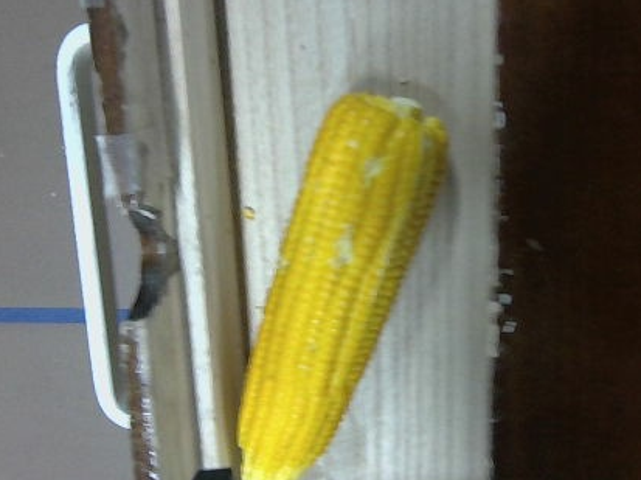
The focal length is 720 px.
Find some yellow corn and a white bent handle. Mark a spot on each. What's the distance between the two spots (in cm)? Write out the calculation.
Yellow corn: at (374, 176), depth ≈ 25.6 cm
White bent handle: at (73, 67), depth ≈ 27.3 cm
Gap in the image plane ≈ 12.2 cm
Depth gap = 27.3 - 25.6 = 1.7 cm
Straight-line distance = √(gap in the image plane² + depth gap²) = √(12.2² + 1.7²) = 12.3 cm
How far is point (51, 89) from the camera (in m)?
0.426
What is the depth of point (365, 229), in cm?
25.9
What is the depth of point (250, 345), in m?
0.314
